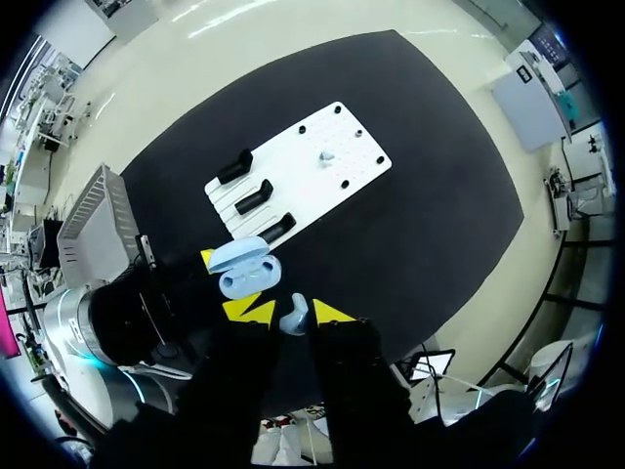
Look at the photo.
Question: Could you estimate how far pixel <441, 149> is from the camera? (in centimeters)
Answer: approximately 33.3 cm

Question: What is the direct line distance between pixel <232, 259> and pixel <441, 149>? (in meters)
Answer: approximately 0.434 m

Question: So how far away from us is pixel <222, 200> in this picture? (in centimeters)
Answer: approximately 32.8 cm

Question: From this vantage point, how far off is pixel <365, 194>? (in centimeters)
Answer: approximately 33.0 cm

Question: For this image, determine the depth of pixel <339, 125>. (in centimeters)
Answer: approximately 33.3 cm

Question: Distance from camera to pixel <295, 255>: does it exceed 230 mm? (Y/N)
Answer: Y

